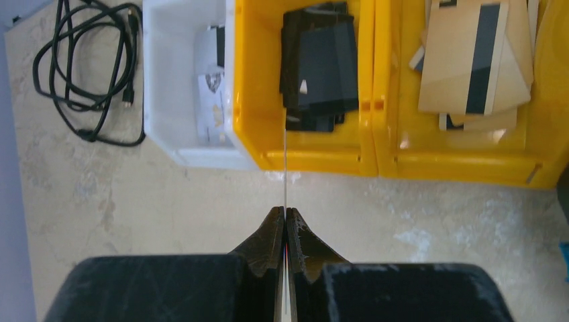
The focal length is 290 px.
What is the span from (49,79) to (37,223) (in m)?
0.299

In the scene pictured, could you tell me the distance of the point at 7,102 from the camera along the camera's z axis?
59.6cm

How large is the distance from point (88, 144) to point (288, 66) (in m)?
0.396

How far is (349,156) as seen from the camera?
0.817ft

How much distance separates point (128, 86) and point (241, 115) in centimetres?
27.2

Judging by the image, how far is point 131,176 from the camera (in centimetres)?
44.4

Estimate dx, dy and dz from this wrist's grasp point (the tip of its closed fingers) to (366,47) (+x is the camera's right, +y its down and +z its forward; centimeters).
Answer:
(5.6, -11.0, 5.9)

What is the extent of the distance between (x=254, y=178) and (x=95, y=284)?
1.036 feet

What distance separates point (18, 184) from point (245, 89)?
0.645 m

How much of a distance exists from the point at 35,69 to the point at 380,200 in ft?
1.841

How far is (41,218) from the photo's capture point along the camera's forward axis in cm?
57.4

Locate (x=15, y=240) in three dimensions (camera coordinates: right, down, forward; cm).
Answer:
(-56.9, 15.6, 59.8)

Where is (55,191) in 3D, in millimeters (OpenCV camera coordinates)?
(-445, 50, 546)

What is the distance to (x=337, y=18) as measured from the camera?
27.3 centimetres

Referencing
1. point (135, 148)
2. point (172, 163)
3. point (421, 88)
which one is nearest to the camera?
point (421, 88)

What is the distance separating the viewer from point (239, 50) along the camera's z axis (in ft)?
0.814

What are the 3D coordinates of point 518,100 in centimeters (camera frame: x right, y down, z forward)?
(17.4, -5.0, 22.0)

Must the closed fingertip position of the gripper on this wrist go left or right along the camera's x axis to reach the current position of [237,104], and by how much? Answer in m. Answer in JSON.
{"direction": "left", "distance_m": 0.043}

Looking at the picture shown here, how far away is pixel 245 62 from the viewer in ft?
0.827

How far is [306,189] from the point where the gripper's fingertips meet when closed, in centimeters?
17.1

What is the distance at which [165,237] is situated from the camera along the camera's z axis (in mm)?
420

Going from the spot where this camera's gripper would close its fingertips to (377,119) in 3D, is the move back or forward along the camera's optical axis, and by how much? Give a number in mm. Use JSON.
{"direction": "forward", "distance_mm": 56}

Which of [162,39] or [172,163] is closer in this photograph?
[162,39]

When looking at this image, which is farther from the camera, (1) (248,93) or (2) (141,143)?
(2) (141,143)

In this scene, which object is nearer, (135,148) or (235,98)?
(235,98)

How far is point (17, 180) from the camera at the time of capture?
1.977 ft

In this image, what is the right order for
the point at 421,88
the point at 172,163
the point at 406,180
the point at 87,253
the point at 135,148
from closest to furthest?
the point at 421,88, the point at 406,180, the point at 172,163, the point at 135,148, the point at 87,253
